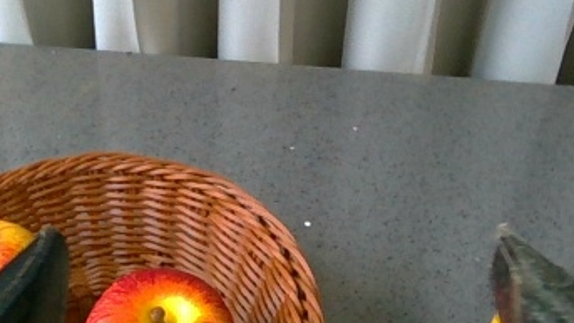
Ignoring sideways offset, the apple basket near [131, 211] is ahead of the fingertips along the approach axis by 0.250 meters.
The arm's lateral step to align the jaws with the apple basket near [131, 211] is 0.059 meters to the left.
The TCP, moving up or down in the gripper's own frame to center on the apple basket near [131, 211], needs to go 0.191 meters down.
